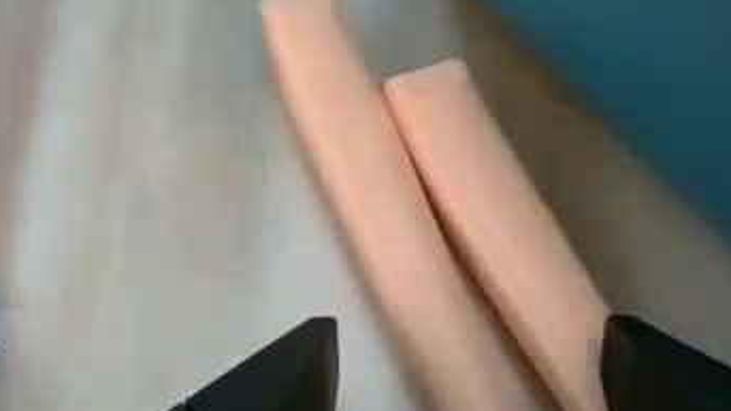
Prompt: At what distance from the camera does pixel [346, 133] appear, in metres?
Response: Maybe 0.145 metres.

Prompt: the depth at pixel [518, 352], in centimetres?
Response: 12.2 centimetres, roughly.

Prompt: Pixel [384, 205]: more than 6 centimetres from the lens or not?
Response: Yep

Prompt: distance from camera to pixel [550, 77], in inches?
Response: Roughly 6.7 inches.

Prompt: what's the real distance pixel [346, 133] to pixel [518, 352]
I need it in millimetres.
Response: Straight line: 57 millimetres.

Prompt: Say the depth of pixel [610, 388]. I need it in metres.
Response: I'd estimate 0.100 metres.

